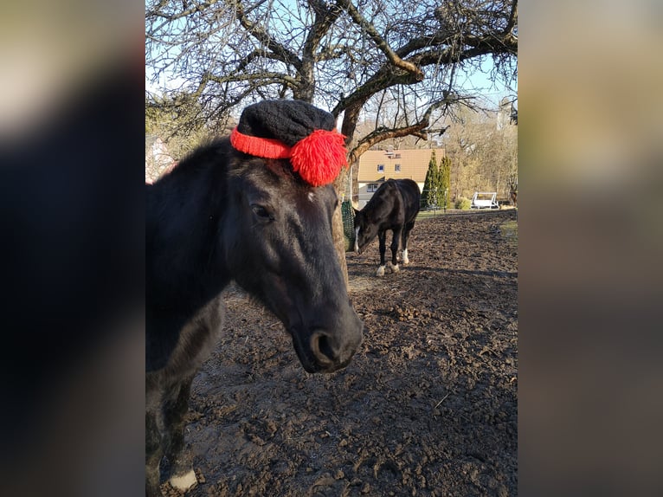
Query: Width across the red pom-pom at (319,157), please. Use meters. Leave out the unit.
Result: 0.141
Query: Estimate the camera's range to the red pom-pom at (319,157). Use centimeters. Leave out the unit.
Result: 116.7
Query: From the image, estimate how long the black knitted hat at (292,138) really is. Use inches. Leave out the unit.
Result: 13.2
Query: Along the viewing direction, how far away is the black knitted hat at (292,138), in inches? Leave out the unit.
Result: 47.5
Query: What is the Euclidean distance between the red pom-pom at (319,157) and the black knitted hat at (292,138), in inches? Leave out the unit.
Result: 4.3
